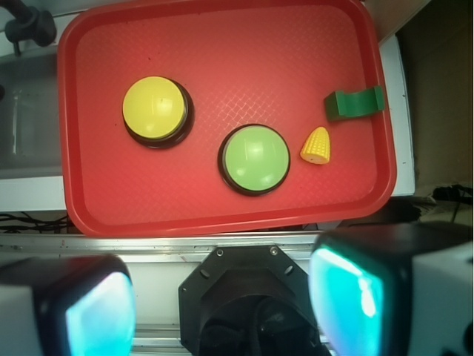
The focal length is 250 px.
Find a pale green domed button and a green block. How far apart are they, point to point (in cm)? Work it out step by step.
Pale green domed button: at (255, 157), depth ≈ 27.3 cm
Green block: at (355, 102), depth ≈ 29.6 cm
Gap across the image ≈ 14.6 cm
Depth gap = 29.6 - 27.3 = 2.3 cm
Distance = √(gap across the image² + depth gap²) = √(14.6² + 2.3²) = 14.8 cm
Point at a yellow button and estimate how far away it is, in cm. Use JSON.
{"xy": [153, 109], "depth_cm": 26.9}
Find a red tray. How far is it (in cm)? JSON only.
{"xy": [223, 30], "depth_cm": 31.0}
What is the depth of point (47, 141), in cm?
30.4
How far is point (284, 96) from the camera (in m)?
0.31
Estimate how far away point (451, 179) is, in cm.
26.6
